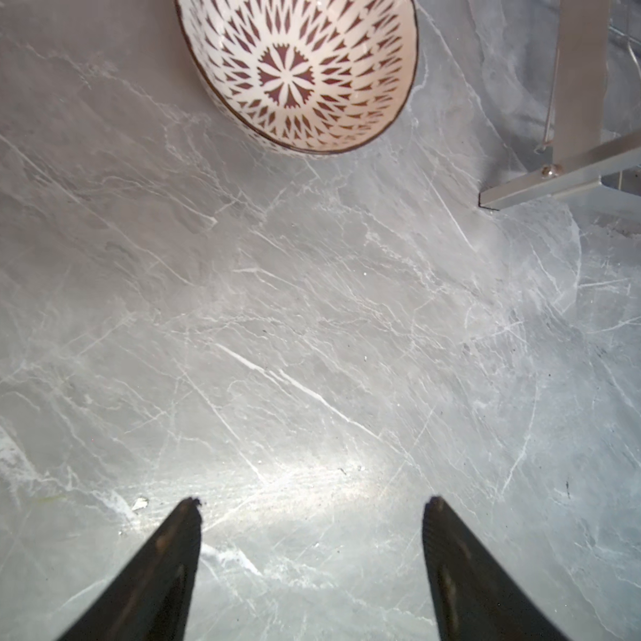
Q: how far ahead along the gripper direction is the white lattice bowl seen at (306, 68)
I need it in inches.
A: 7
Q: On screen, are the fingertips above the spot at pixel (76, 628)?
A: yes
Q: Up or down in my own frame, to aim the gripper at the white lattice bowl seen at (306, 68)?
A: up
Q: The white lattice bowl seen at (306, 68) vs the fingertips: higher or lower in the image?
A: higher
